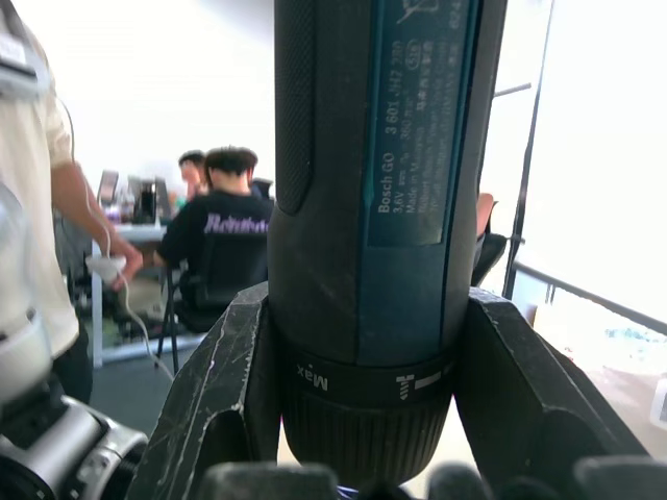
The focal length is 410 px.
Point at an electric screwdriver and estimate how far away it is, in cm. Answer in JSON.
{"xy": [386, 82], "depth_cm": 5.7}
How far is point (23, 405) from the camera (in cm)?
23.7
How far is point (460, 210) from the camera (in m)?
0.065
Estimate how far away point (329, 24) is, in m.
0.057
